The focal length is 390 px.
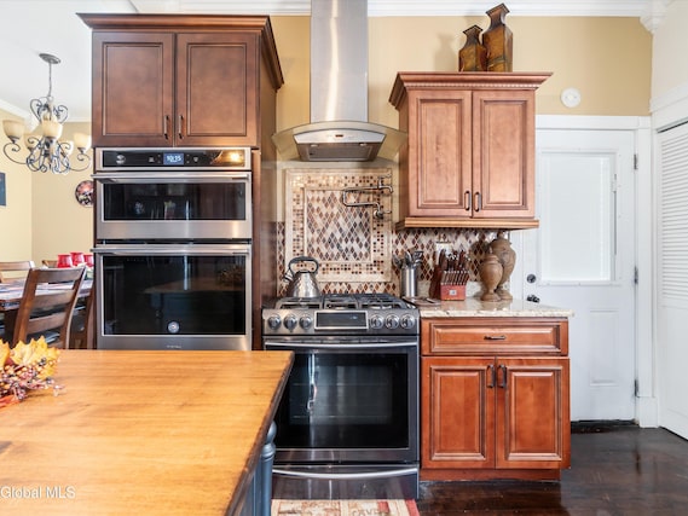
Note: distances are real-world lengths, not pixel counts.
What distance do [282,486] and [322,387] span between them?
0.54 metres

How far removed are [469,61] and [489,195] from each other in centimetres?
92

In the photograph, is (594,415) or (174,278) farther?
(594,415)

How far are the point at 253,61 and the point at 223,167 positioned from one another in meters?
0.59

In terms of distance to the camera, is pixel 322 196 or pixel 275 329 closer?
pixel 275 329

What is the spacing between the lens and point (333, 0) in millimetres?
2490

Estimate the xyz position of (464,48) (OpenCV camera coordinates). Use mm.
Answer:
(793, -1374, 2559)

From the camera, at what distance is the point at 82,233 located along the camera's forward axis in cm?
526

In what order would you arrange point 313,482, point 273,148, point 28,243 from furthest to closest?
point 28,243, point 273,148, point 313,482

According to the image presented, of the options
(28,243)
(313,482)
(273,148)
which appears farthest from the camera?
(28,243)

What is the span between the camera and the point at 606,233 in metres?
2.79

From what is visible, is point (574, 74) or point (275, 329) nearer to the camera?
point (275, 329)

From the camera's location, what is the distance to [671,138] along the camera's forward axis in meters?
2.63

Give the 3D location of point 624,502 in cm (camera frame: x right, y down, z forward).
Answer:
(139, 121, 195)

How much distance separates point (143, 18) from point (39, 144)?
278cm

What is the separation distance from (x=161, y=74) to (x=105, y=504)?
2.14 meters

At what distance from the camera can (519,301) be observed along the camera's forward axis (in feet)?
8.13

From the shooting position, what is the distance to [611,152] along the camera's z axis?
9.13 feet

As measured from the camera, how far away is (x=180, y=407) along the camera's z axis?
758mm

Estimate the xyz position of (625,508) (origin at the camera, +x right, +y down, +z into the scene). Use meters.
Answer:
(1.37, 1.22, 1.90)

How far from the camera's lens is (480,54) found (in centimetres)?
252

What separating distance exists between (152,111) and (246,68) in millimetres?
547

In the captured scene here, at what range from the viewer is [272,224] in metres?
2.50
